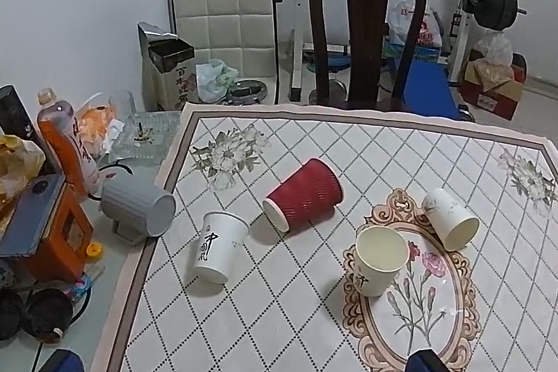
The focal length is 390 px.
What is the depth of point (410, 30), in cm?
115.0
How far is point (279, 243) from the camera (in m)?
0.60
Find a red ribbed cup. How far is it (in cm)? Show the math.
Position in the image: (311, 192)
Edge pixels: (272, 224), (334, 173)
Apparent size = √((334 - 272)² + (224 - 173)²) = 80 px
Physical size ≈ 12.1 cm
Distance from the camera = focal length · physical size / apparent size = 390 · 12.1 / 80 = 59.0 cm
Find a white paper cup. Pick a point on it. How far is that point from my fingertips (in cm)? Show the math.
Where the fingertips would meet: at (241, 339), depth ≈ 13.1 cm
White paper cup: at (223, 235), depth ≈ 54.1 cm
Ahead = object depth - fingertip depth = 54.1 - 13.1 = 41.0 cm
Right of the fingertips ≈ -2.6 cm
Down from the fingertips ≈ -3.7 cm
Distance = √(ahead² + right² + down²) = √(41.0² + (-2.6)² + (-3.7)²) = 41.2 cm
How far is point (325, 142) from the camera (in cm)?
73.1
